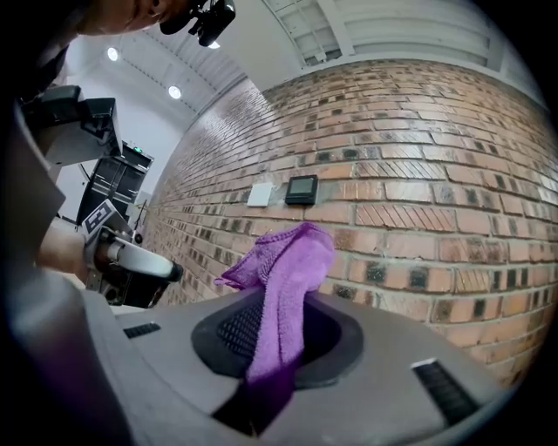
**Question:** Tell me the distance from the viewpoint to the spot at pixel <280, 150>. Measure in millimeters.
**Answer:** 486

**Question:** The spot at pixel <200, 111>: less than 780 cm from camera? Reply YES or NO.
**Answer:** YES

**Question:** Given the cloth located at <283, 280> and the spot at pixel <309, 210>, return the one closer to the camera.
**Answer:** cloth located at <283, 280>

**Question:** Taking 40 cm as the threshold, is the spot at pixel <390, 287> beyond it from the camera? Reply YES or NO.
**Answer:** NO

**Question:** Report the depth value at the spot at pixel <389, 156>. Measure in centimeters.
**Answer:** 26.3

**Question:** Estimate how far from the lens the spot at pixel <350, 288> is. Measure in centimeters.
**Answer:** 23.6

